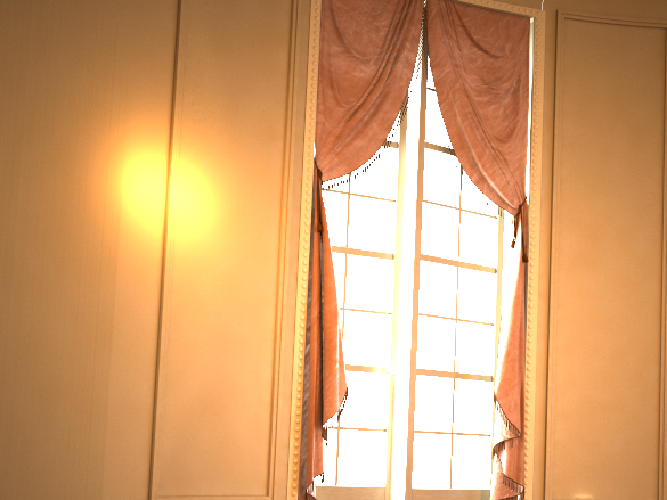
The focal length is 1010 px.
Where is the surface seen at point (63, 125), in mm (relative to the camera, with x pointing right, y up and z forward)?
(-1047, 475, 4087)

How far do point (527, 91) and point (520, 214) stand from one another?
71 centimetres

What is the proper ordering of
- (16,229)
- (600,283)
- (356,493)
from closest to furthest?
(16,229)
(356,493)
(600,283)

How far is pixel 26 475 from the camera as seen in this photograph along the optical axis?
3.78m

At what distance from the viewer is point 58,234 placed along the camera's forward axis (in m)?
4.02

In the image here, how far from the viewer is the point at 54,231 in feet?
13.1

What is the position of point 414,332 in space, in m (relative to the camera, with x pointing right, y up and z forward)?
(0.43, -0.44, 5.36)

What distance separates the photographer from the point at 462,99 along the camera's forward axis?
220 inches

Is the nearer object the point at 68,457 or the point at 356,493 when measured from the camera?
the point at 68,457

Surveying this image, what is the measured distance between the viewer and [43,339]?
3904mm

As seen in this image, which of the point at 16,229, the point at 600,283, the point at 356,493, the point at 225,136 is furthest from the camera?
the point at 600,283

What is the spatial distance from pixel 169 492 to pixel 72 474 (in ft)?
1.71

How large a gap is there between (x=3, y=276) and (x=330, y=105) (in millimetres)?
2049

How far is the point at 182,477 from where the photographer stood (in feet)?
14.5

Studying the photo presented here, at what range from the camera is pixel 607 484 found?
5397 mm

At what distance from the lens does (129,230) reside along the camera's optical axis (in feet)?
14.2

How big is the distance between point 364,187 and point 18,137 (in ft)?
6.92

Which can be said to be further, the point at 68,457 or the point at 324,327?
the point at 324,327

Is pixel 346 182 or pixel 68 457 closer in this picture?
pixel 68 457

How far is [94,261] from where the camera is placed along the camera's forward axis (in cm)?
416

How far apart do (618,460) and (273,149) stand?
2.52 metres

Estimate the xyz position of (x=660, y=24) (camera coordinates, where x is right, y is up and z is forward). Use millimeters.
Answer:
(1889, 1298, 5898)

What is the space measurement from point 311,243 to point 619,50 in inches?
87.5
